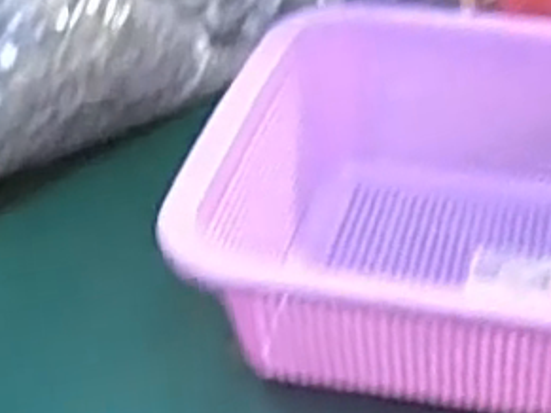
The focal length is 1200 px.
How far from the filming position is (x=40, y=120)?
0.518 m

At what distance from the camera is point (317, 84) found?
53.4cm

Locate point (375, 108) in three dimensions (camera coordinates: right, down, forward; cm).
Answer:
(4.5, -4.4, 53.5)

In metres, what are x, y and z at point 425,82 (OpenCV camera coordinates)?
(0.066, -0.055, 0.527)

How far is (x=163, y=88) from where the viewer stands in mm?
569

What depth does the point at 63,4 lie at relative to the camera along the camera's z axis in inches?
20.50

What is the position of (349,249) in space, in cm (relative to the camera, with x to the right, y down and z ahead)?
(3.1, 1.8, 49.7)

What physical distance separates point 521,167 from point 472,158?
2.2 centimetres

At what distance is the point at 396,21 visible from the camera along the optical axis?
0.520 metres

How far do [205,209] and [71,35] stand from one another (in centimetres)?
14.3

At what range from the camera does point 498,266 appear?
48.6 centimetres

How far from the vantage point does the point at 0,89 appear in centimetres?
50.0

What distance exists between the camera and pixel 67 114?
0.528 m

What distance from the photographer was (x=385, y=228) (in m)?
0.505
